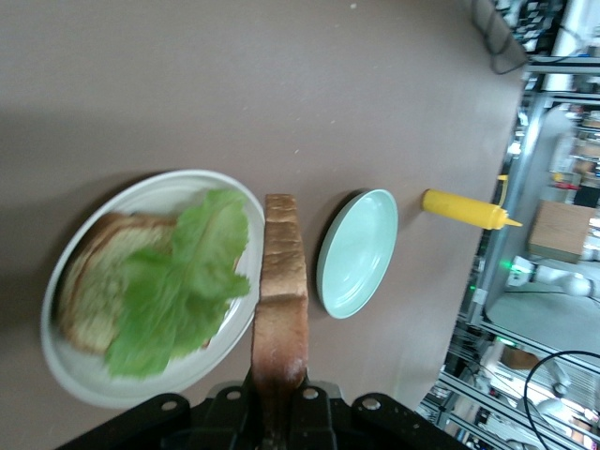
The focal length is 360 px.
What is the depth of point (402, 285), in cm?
80.1
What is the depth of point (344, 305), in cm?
56.3
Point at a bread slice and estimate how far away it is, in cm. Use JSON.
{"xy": [92, 290], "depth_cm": 24.5}
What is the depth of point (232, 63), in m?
0.30
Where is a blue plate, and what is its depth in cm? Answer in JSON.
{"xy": [359, 243], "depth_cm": 56.5}
